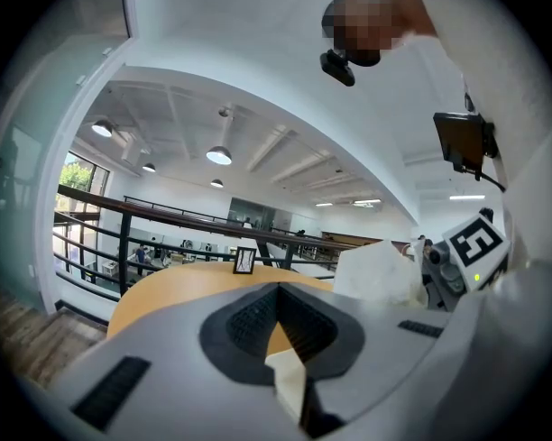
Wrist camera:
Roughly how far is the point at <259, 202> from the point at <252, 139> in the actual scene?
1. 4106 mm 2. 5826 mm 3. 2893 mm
3
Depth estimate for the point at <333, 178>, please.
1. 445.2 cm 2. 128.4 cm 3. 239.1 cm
1
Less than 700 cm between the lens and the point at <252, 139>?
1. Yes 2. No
1
